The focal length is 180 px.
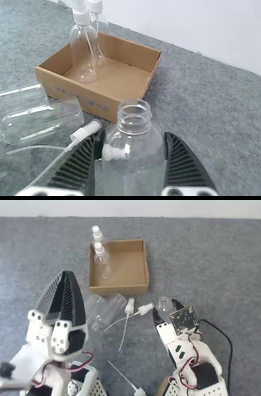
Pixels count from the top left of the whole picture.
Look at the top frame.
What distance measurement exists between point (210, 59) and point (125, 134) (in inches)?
16.52

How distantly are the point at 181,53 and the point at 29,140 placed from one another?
0.376 metres

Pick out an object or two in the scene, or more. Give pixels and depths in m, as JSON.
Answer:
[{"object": "cardboard box", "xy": [134, 53], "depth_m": 0.365}]

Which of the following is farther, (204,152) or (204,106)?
(204,106)

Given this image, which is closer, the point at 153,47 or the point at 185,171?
the point at 185,171

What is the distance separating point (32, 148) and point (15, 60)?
197 millimetres

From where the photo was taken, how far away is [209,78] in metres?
0.403

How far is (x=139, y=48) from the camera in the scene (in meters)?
0.355

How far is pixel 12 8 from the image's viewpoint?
0.493 metres

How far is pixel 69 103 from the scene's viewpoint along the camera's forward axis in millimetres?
282

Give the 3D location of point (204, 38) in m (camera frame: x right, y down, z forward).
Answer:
(0.169, -0.144, 0.442)

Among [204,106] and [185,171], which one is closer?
[185,171]

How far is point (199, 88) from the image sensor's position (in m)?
0.375

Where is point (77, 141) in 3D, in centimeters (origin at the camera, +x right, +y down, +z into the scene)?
(-7.6, 5.8, 24.6)

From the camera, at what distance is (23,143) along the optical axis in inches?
9.50

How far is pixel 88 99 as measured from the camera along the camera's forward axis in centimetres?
26.4

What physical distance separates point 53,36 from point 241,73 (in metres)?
0.447

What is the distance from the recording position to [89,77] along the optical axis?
0.340 metres
